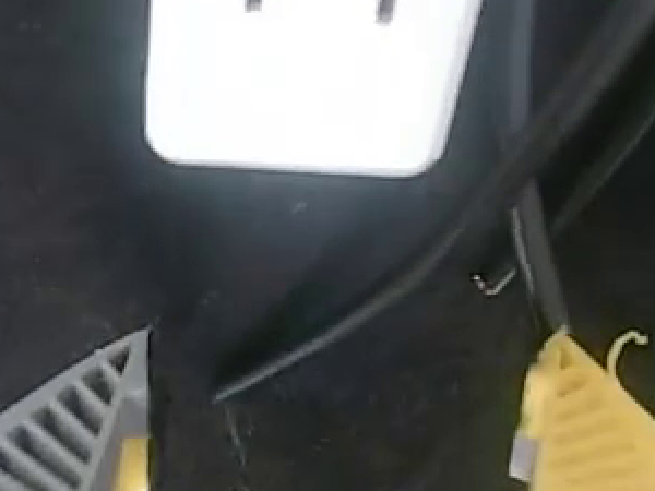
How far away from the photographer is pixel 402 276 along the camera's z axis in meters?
0.12

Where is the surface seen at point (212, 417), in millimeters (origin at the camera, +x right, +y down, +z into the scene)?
(-15, 23, 131)

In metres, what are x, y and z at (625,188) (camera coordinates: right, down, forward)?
(0.035, -0.007, 0.121)

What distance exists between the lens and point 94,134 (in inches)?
4.17

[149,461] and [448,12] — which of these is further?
[149,461]

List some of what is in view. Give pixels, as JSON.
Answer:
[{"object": "black cable", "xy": [594, 64]}]

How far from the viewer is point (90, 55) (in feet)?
0.33

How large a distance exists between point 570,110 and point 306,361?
46 millimetres

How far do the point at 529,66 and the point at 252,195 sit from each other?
3.3cm

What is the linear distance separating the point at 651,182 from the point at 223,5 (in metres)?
0.06

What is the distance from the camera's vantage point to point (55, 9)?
9.8 centimetres

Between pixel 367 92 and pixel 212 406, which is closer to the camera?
pixel 367 92

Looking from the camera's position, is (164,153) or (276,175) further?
(276,175)

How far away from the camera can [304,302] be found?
0.12 meters

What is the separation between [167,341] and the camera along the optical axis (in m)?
0.12

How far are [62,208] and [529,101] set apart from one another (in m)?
0.05

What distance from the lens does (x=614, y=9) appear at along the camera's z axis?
3.98 inches

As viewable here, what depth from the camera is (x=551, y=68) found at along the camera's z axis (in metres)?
0.11
